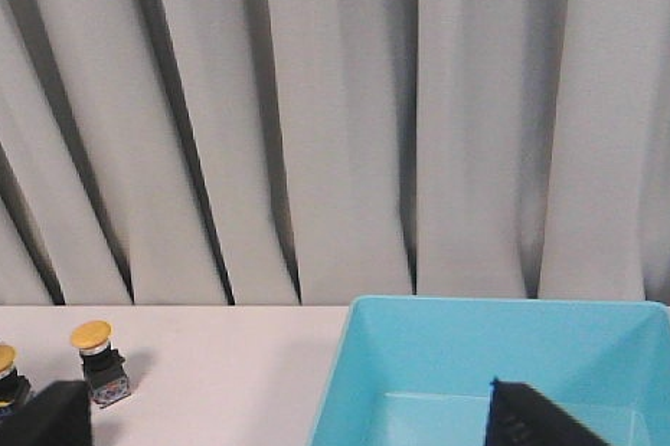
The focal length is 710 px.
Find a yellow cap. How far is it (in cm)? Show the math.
Location: (87, 335)
Edges: (73, 343), (109, 325)
Size in pixels = √((109 − 73)² + (343 − 325)²) = 40 px
True size ≈ 3.6 cm
Distance = focal length × true size ÷ size in pixels = 710 × 3.6 ÷ 40 = 63.9 cm
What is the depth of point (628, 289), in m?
0.693
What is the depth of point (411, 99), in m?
0.642
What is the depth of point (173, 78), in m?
0.678
